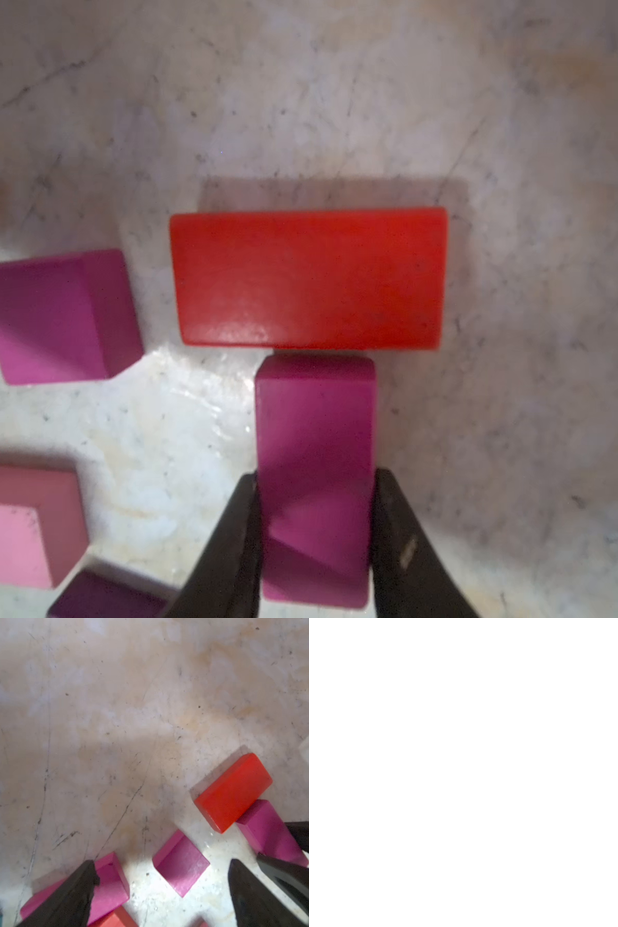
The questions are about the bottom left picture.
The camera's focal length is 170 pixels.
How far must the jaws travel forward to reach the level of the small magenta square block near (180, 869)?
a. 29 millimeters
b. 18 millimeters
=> b. 18 millimeters
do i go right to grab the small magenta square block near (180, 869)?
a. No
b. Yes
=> b. Yes
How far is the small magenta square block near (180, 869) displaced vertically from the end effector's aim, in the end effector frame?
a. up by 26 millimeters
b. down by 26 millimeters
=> b. down by 26 millimeters
